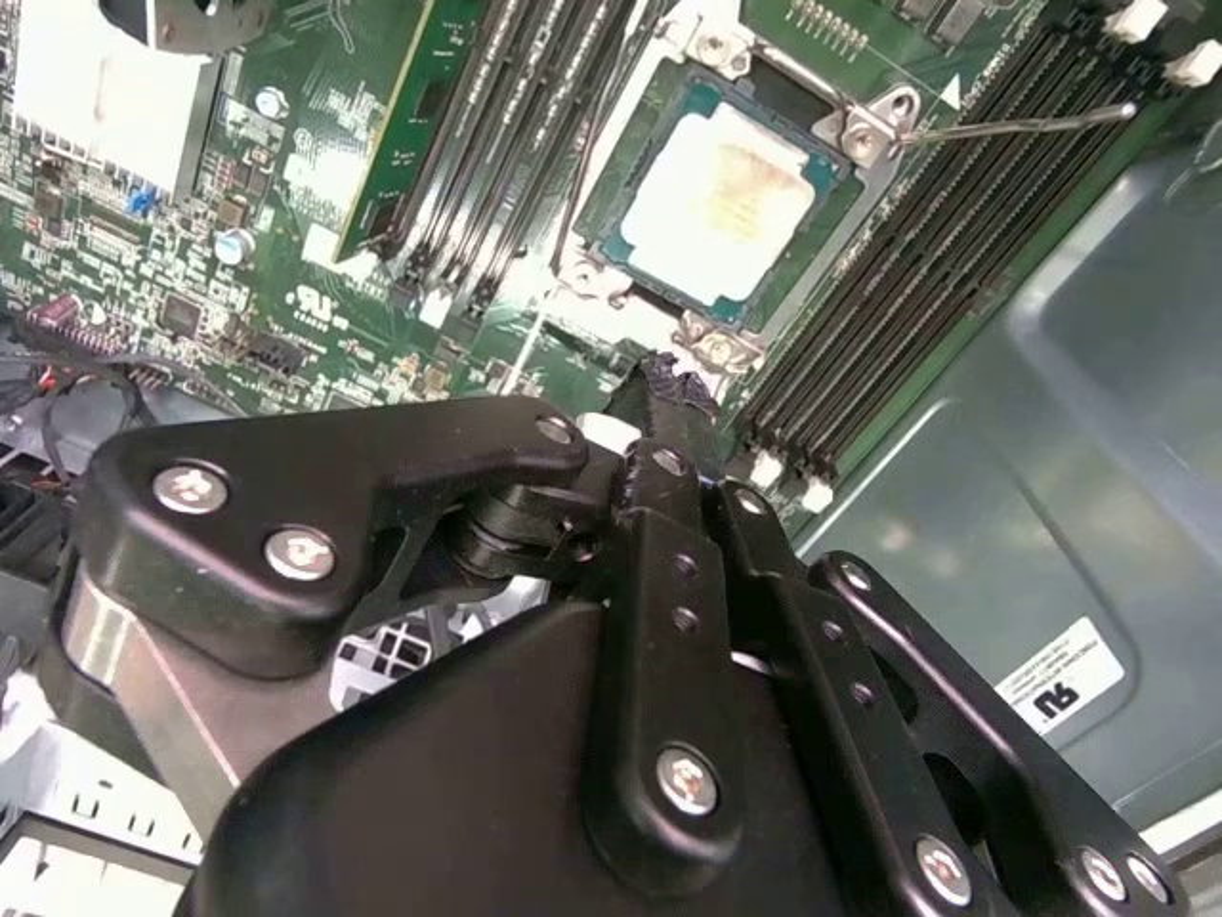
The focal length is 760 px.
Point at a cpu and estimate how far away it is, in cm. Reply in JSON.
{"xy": [736, 182], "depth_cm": 20.4}
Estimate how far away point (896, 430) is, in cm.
24.9
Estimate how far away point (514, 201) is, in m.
0.216
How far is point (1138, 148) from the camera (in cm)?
20.0
